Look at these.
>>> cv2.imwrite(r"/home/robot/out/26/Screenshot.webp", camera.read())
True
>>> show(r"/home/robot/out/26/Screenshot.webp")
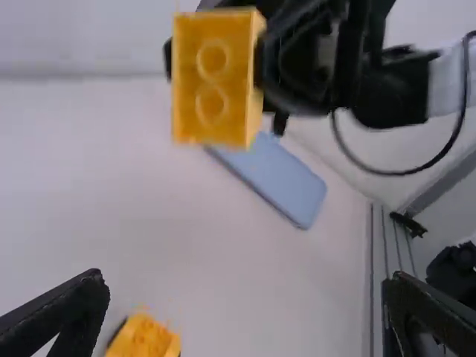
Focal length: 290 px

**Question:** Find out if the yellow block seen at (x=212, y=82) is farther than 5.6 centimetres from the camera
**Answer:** Yep

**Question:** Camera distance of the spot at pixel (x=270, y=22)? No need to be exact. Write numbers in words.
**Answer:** Twelve centimetres

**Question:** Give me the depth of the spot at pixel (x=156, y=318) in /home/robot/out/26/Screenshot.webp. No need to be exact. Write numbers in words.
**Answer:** Thirty centimetres

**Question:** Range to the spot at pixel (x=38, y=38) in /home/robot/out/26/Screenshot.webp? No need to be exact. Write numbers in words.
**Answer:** Forty-six centimetres

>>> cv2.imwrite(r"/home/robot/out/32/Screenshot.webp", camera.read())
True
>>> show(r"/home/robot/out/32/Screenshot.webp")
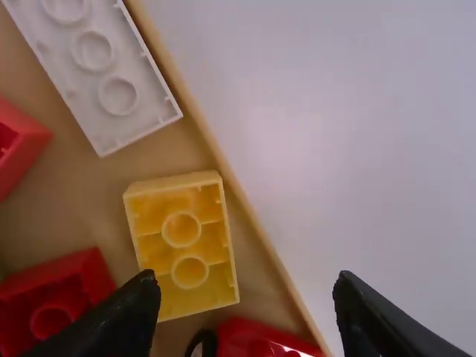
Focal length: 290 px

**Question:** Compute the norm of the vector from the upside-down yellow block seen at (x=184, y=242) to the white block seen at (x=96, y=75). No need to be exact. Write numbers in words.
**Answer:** Six centimetres

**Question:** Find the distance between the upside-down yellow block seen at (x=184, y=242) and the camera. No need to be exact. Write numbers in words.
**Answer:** Ten centimetres

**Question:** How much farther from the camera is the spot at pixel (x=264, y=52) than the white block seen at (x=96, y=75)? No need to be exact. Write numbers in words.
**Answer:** Two centimetres

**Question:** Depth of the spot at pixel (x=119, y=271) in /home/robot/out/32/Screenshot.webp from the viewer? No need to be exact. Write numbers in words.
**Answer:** Twelve centimetres

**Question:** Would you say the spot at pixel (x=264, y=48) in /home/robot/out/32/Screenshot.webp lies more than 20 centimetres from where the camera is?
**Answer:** Nope

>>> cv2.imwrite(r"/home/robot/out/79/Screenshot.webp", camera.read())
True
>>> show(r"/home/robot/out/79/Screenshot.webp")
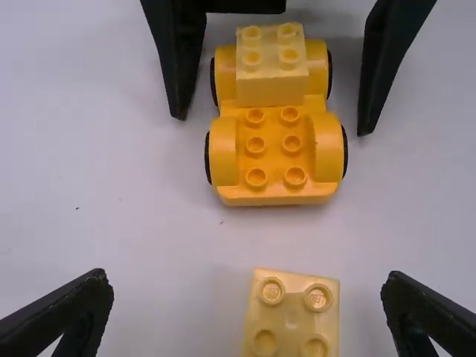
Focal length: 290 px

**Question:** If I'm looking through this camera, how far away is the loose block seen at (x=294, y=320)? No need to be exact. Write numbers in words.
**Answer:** Ten centimetres

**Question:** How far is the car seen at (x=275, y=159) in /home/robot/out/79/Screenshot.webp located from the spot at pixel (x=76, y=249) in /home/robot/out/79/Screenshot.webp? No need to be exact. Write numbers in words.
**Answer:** Ten centimetres

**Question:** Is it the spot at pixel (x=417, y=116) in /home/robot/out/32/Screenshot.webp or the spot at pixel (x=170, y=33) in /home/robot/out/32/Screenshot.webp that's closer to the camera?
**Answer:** The spot at pixel (x=170, y=33) in /home/robot/out/32/Screenshot.webp

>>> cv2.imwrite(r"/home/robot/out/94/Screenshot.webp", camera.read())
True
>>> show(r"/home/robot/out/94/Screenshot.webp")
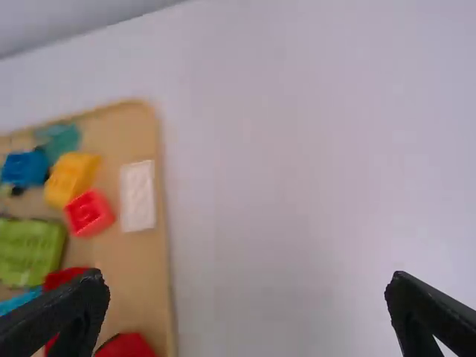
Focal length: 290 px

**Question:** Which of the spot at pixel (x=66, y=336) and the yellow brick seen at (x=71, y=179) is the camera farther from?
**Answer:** The yellow brick seen at (x=71, y=179)

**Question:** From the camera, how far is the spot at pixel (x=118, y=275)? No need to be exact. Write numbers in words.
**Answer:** Twenty-six centimetres

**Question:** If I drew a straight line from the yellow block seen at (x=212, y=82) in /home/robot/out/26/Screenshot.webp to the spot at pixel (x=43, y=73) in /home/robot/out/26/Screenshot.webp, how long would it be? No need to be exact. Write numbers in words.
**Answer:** Fifty-four centimetres

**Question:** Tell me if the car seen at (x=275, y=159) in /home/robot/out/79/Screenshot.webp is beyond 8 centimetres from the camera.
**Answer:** Yep

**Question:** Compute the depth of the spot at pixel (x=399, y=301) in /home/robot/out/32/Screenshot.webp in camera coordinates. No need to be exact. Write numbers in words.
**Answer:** Fifteen centimetres

